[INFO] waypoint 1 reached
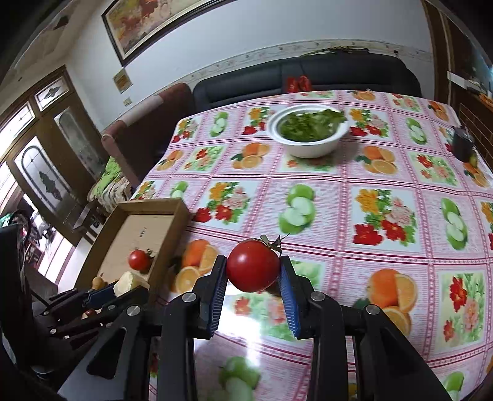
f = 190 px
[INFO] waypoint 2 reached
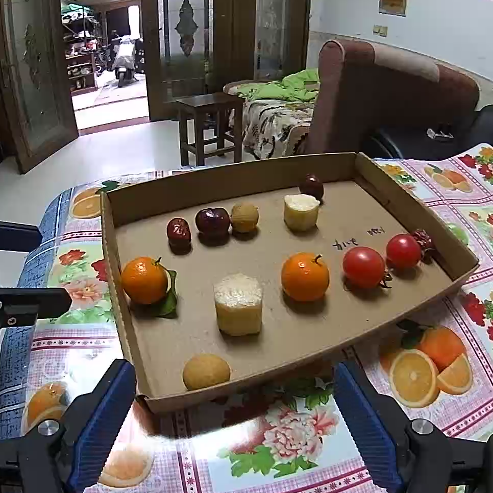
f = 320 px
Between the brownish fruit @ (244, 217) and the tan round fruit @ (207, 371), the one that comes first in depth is the tan round fruit.
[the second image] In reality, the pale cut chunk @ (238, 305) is 2.9 cm wide.
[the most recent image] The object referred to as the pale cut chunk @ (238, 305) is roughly 4.2 cm long.
